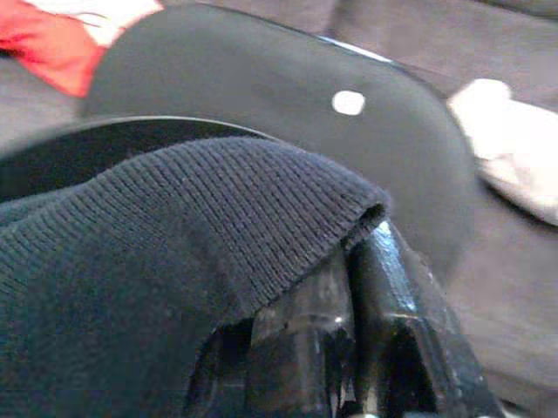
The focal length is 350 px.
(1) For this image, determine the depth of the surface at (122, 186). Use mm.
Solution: 67 mm
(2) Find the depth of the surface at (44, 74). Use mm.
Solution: 733 mm
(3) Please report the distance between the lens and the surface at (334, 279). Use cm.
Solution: 6.2 cm
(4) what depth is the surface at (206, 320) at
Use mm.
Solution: 65 mm
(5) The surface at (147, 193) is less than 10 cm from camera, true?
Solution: yes
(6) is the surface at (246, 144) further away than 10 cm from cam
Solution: no
